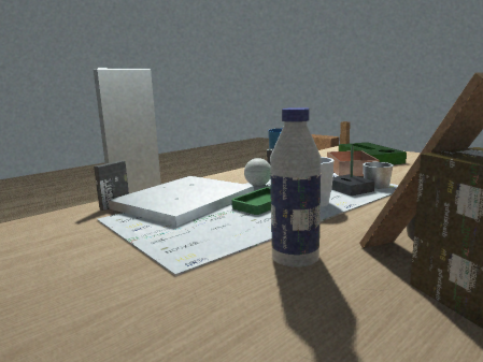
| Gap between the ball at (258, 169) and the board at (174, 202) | 1.0 inches |
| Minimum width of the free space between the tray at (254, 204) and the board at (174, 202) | 0.6 inches |
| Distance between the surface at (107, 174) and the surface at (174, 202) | 5.2 inches |
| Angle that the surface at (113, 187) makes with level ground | 90 deg |
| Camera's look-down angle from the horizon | 14 deg |
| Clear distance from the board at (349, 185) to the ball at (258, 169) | 4.3 inches |
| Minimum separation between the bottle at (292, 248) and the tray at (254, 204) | 4.9 inches |
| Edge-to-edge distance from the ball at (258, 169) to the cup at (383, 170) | 7.0 inches |
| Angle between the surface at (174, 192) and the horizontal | 0 deg |
